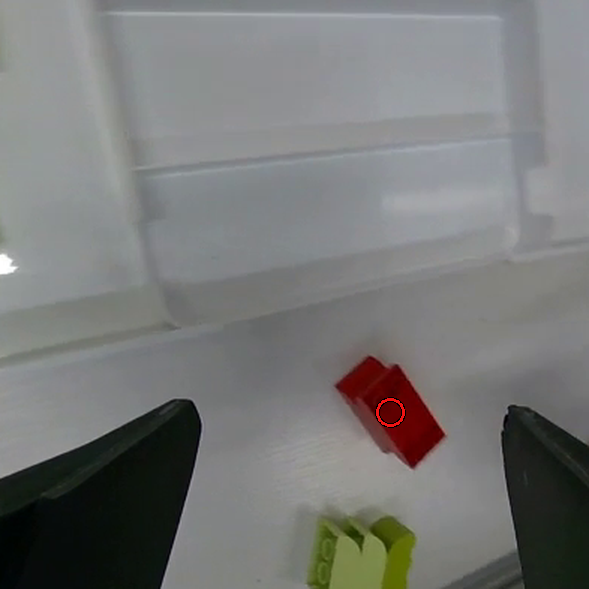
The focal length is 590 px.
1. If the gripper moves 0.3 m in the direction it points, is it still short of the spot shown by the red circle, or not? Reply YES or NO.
NO
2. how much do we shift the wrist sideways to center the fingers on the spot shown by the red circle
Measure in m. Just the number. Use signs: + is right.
+0.019
